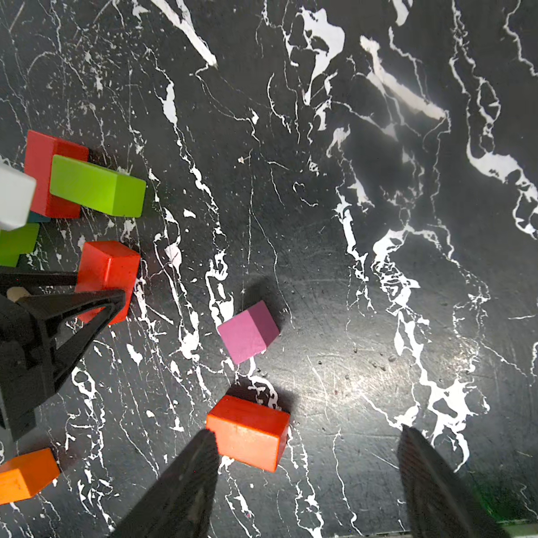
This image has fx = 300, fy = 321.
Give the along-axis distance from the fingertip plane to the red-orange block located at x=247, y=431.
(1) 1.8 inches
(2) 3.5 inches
2

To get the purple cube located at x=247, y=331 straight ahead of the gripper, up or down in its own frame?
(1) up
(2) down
2

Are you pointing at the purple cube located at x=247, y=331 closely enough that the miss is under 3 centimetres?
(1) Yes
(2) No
2

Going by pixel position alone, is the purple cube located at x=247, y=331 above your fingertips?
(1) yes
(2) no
1

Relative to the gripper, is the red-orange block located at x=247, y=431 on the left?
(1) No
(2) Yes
2

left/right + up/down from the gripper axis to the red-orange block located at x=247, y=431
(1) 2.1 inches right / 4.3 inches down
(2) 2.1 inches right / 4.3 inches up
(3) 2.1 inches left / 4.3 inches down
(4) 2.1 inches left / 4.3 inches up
3

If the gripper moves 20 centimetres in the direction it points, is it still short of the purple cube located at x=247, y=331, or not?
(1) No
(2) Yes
1

